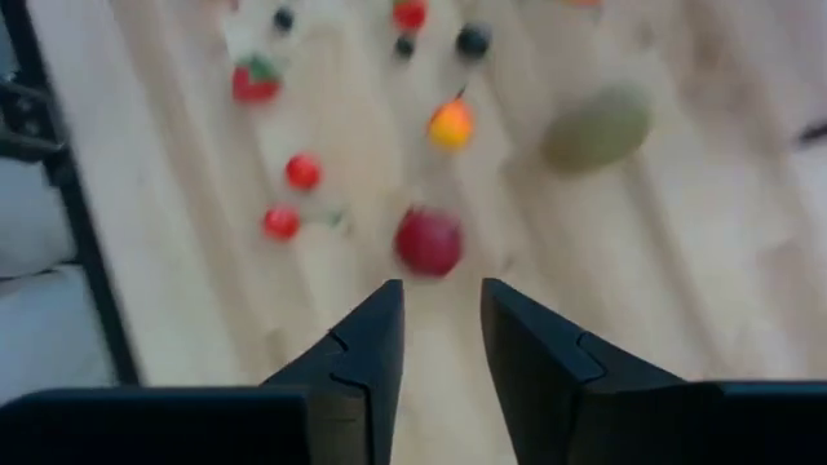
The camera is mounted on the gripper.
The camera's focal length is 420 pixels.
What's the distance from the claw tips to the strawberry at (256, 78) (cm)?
about 25.2 centimetres
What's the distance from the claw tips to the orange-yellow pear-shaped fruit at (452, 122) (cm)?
about 20.3 centimetres
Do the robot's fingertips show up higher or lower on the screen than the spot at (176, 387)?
higher
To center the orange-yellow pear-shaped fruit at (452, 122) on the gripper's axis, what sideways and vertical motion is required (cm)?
1.8 centimetres right, then 2.5 centimetres up
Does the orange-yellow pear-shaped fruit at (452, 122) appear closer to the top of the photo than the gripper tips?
yes
